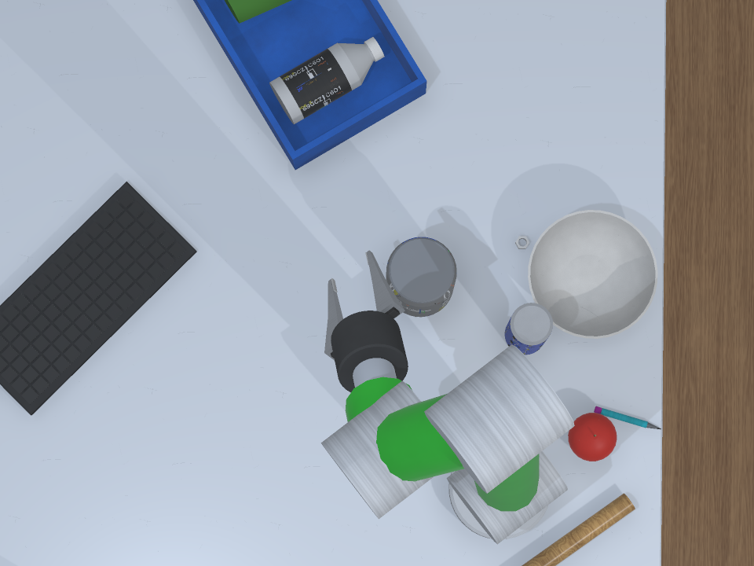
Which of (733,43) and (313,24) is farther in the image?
(733,43)

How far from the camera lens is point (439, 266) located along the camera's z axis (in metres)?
2.612

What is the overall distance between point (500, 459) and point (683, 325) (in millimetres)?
1623

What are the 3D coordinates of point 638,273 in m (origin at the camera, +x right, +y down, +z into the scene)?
(0.338, -0.012, 2.724)

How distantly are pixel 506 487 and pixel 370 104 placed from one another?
2.294 feet

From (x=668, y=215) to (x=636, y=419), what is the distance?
3.072 feet

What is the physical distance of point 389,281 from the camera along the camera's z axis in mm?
2628

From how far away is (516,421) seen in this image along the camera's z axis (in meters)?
1.993

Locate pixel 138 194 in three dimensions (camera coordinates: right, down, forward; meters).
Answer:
(-0.311, -0.115, 2.752)

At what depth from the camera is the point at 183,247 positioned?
8.997 ft

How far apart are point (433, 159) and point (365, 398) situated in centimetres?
63.1

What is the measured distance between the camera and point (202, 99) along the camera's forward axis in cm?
278.1

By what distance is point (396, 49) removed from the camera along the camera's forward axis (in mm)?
2749

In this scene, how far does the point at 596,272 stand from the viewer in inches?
108.09

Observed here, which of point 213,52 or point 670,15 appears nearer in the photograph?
point 213,52

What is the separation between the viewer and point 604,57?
2786 millimetres
